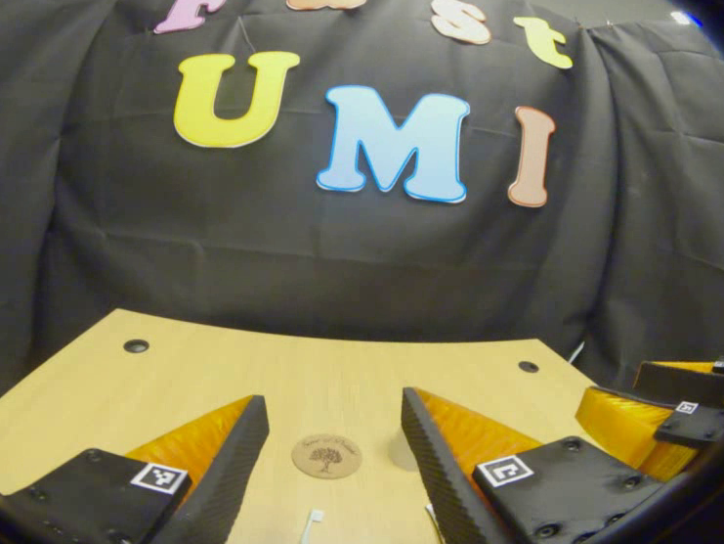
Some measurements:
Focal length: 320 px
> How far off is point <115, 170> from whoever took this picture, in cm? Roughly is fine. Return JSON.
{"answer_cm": 44}
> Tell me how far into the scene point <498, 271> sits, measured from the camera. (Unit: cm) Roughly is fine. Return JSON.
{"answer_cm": 61}
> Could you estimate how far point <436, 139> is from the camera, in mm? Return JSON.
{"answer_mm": 509}
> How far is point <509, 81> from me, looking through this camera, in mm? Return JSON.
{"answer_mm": 495}
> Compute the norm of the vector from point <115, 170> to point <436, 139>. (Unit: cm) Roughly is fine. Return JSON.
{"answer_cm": 62}
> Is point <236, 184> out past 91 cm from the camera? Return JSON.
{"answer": false}
